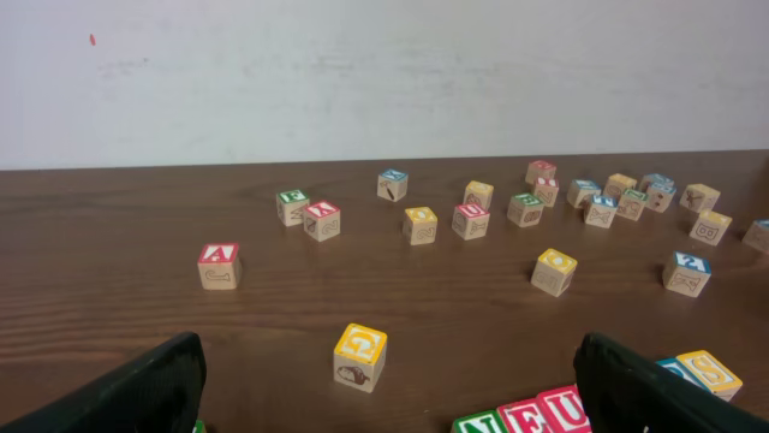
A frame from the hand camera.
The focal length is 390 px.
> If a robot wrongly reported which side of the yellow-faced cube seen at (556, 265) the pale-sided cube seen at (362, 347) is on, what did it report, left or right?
right
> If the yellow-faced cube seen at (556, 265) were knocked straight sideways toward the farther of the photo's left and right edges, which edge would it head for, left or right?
left
